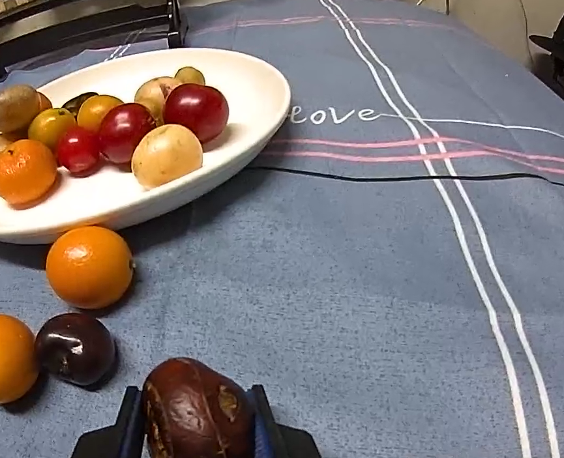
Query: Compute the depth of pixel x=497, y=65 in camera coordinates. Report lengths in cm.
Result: 39.7 centimeters
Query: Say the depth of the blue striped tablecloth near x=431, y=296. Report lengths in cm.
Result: 16.8 centimeters
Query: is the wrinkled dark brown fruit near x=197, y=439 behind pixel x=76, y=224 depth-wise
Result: no
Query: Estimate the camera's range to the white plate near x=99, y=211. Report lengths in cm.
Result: 16.4 centimeters
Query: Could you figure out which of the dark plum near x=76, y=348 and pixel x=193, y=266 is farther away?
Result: pixel x=193, y=266
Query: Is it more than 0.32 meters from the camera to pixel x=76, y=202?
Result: no
